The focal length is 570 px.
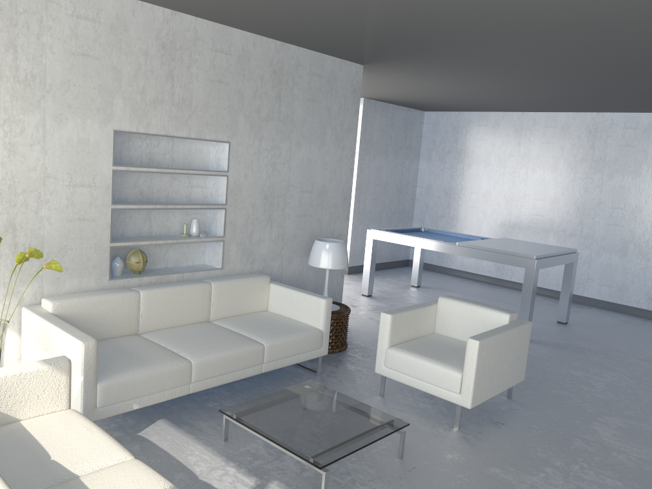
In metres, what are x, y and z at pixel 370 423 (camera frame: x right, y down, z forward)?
(0.24, 0.98, 3.13)

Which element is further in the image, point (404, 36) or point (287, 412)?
point (404, 36)

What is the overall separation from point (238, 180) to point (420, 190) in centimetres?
522

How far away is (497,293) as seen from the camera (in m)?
7.83

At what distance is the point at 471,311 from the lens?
411cm

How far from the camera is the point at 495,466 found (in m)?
3.17

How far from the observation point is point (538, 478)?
308 cm

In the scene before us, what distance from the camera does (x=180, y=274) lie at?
4200 millimetres

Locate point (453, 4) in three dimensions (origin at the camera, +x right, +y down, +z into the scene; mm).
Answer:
(701, -1323, 3155)

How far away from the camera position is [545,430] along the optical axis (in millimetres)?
3681

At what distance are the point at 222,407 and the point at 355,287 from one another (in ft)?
13.1

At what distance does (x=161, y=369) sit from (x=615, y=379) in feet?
12.1

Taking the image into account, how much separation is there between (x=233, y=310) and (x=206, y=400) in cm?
81

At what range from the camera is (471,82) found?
5764mm

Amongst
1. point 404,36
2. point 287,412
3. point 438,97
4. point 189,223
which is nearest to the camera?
point 287,412

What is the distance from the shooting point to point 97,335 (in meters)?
3.54

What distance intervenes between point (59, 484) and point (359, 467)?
154 centimetres

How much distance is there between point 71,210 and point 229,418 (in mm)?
1617

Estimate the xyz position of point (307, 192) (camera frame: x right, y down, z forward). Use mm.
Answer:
(-165, -461, 5042)

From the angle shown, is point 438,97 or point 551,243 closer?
point 438,97

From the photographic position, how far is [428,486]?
2.90 m

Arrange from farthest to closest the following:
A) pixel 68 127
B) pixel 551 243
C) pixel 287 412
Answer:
pixel 551 243 > pixel 68 127 > pixel 287 412

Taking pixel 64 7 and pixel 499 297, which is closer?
pixel 64 7
